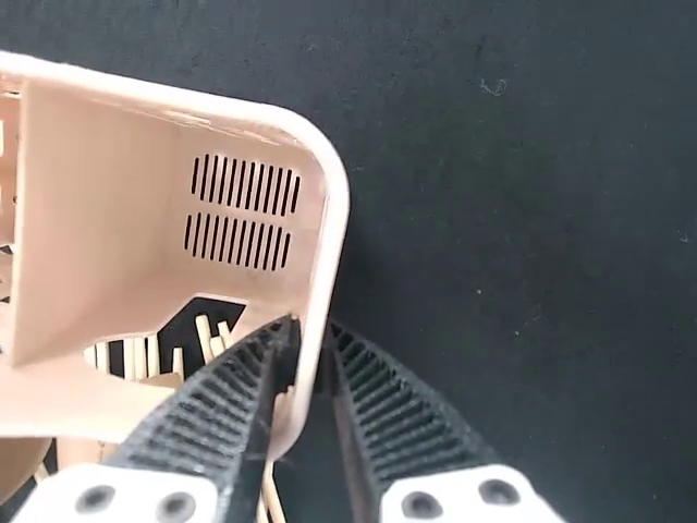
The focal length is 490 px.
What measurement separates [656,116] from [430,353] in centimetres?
16.5

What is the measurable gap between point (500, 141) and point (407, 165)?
0.158ft

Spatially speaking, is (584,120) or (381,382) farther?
(584,120)

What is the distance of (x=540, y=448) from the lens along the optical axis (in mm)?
251

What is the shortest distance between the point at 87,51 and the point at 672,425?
354 mm

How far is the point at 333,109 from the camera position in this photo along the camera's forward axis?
0.838 ft

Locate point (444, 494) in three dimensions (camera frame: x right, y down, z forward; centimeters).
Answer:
(1.6, 3.7, 7.6)

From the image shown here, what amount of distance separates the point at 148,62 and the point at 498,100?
0.181 meters

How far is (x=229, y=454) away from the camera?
3.36 inches

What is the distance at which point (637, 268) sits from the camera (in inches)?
9.79

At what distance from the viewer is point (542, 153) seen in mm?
251

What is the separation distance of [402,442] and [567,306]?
0.191m

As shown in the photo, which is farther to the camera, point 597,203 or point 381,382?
point 597,203

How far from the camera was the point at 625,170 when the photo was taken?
0.249m

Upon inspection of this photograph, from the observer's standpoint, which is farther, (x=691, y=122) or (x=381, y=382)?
(x=691, y=122)

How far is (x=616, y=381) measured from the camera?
0.249 metres

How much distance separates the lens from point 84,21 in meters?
0.259

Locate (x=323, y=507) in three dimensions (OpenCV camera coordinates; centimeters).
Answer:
(-0.9, 12.9, 25.4)

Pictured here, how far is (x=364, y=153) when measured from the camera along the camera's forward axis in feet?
0.836

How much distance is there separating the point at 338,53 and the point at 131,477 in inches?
8.97

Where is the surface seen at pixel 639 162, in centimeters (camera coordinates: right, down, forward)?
(14.9, -4.6, 24.9)
